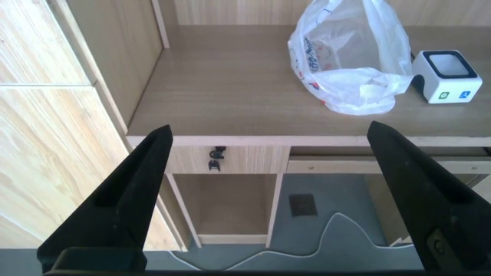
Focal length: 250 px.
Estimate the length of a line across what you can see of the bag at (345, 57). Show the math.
True span ≈ 23.3 cm
Opposite edges: (291, 57), (410, 57)
Apparent span = 410 - 291 = 119 px
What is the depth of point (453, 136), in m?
0.483
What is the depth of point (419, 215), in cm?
9.1
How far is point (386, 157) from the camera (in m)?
0.113
